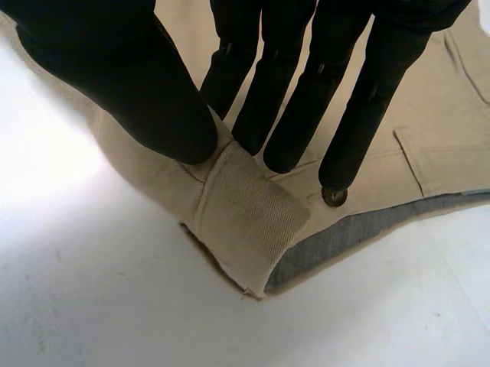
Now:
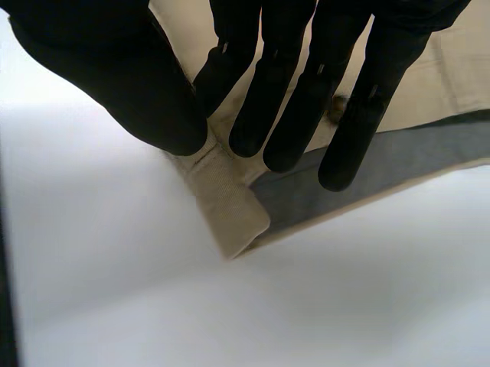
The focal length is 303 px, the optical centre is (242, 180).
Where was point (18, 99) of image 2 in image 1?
out of view
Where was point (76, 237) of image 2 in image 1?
out of view
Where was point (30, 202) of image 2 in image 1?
out of view
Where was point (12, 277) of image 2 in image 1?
out of view
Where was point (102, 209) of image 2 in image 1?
out of view
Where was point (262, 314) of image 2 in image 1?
out of view
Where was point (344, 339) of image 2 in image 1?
out of view
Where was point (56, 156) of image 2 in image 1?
out of view
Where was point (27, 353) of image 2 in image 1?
out of view
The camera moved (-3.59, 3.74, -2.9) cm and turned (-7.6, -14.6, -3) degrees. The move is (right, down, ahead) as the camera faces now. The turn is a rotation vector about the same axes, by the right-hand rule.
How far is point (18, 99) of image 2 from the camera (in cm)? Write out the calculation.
Match in image 1: out of view, so can't triangulate
Estimated depth ≈ 20.6 cm
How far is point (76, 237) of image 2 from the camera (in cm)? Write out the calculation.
Match in image 1: out of view, so can't triangulate
Estimated depth ≈ 20.0 cm
